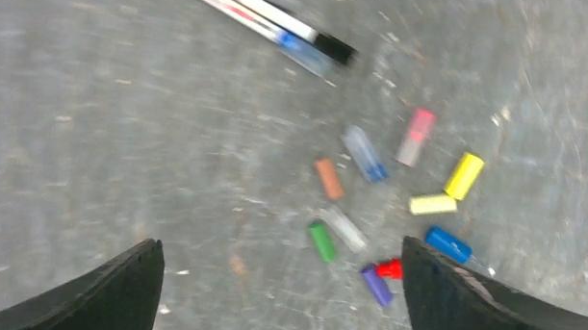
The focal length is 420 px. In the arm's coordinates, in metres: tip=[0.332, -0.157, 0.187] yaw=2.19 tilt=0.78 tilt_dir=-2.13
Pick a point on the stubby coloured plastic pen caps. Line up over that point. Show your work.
Stubby coloured plastic pen caps: pixel (430, 205)
Where the gripper would land: (366, 180)
Error right in the picture ≈ 0.048 m
Error up in the picture ≈ -0.014 m
Picture right, in the arm's axes = (cos(yaw), sin(yaw)) = (cos(2.19), sin(2.19)) = (-0.580, 0.814)
Picture up, in the arm's axes = (-sin(yaw), cos(yaw)) = (-0.814, -0.580)
Move = error right × picture right + error up × picture up = 0.048 × (-0.580, 0.814) + (-0.014) × (-0.814, -0.580) = (-0.016, 0.047) m
New position = tip + move = (0.332, -0.157) + (-0.016, 0.047) = (0.316, -0.110) m
Distance to move = √((-0.016)² + 0.047²) = 0.050 m
Lined up before moving (within 0.02 m)? 0.050 ≥ 0.02, so no
